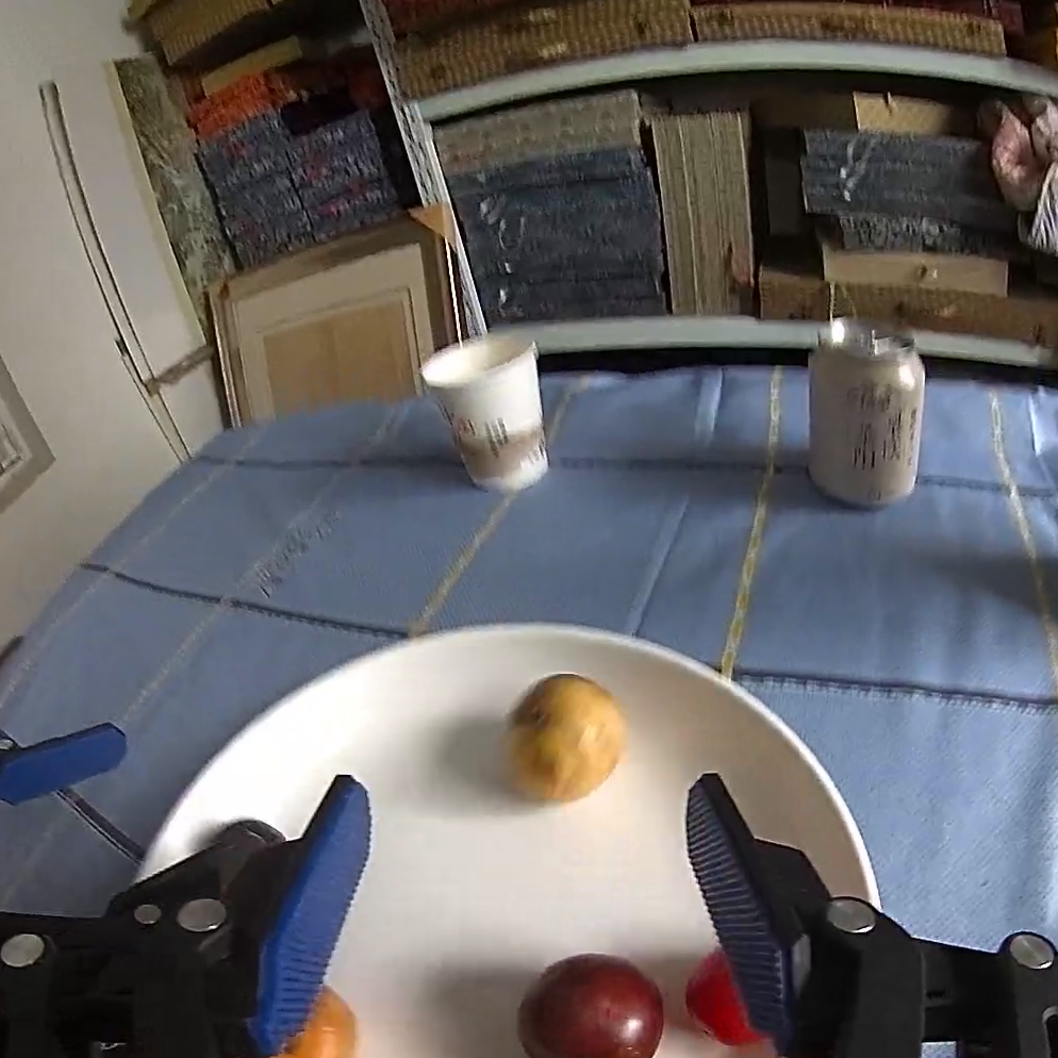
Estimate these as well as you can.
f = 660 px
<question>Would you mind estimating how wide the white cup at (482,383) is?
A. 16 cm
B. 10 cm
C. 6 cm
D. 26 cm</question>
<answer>C</answer>
